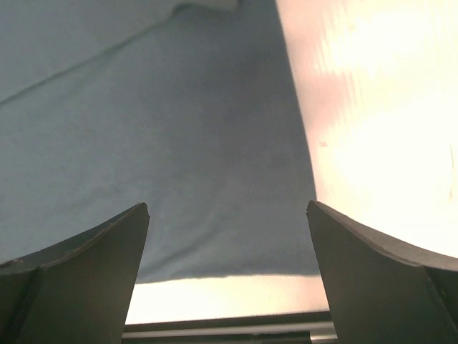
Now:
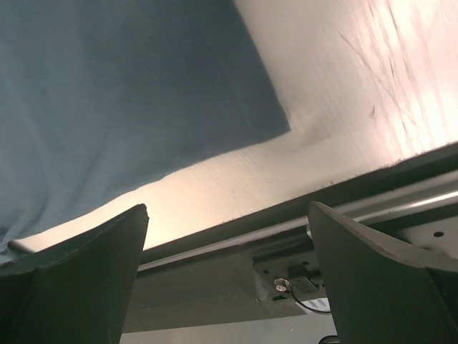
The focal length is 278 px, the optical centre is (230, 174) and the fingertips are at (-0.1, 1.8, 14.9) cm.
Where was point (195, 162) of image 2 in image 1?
[256, 274]
